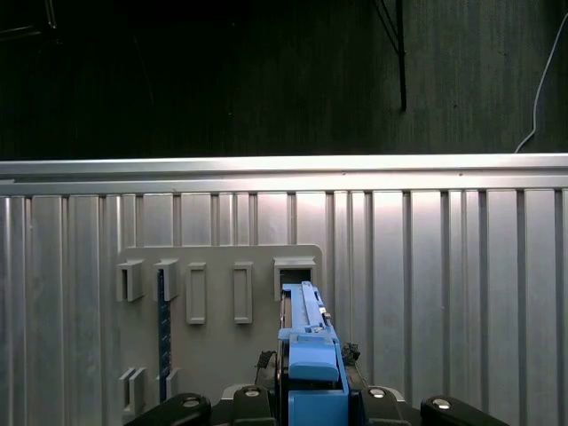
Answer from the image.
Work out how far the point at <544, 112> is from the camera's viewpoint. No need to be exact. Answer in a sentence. The depth of the point at <544, 112> is 115 centimeters.
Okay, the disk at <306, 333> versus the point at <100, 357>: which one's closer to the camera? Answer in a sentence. When the disk at <306, 333> and the point at <100, 357> are compared by distance to the camera, the closer is the disk at <306, 333>.
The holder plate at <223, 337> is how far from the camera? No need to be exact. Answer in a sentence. The range from the camera to the holder plate at <223, 337> is 35 centimeters.
